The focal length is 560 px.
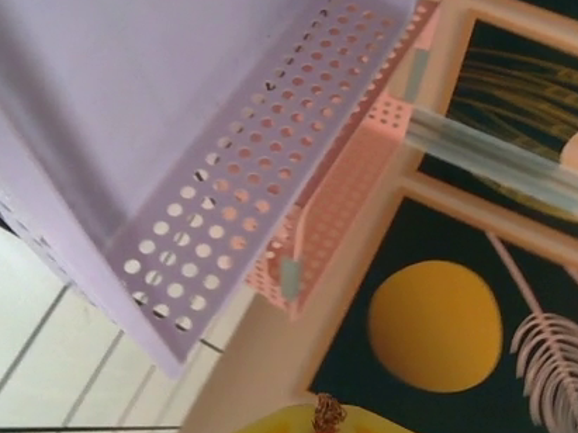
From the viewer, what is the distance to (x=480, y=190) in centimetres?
80.0

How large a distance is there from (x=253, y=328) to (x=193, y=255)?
436 mm

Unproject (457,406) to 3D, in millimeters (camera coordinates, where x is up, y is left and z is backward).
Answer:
(-245, -217, -698)

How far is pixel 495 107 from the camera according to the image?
2.376 ft

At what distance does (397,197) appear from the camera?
808 mm

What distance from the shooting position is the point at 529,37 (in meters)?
0.59

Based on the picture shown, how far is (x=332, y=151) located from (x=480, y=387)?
443mm

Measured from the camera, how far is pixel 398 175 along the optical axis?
32.30 inches

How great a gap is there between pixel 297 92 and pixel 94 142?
0.16 meters

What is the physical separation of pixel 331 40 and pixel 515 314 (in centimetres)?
49.0

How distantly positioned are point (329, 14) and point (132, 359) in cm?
31.4

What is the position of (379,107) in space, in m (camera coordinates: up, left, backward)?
(0.132, -0.110, -0.675)

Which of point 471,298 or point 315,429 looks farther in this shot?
point 471,298

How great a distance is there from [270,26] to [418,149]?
1.556 ft

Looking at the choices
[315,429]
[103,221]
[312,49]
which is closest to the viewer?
[315,429]

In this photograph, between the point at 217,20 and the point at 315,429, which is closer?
the point at 315,429

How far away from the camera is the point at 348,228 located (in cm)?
62.7

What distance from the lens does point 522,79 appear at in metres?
0.65

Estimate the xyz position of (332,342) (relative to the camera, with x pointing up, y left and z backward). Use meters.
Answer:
(-0.169, -0.059, -0.742)

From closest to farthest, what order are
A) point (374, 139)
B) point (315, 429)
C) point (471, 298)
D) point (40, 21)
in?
point (315, 429)
point (40, 21)
point (374, 139)
point (471, 298)

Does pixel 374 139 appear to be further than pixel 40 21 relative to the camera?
Yes

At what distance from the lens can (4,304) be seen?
0.28 m

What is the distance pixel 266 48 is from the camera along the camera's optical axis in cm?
41.2
